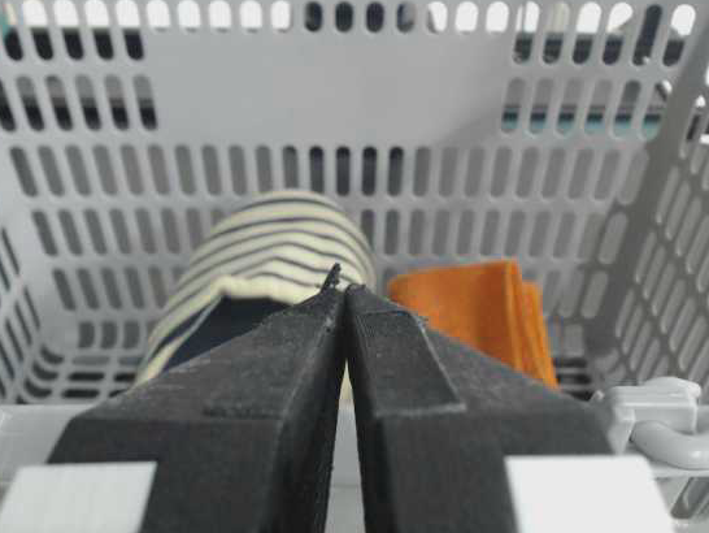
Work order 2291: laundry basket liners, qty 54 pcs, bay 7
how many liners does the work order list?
54 pcs
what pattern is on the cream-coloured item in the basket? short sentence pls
It has dark stripes running across it.
I'm trying to figure out if pixel (608, 354) or the spot near (274, 241) is closer to the camera. Which?
the spot near (274, 241)
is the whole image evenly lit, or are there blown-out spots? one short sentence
Mostly even light, but the background through the top slots is blown out to white.
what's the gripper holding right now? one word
Nothing
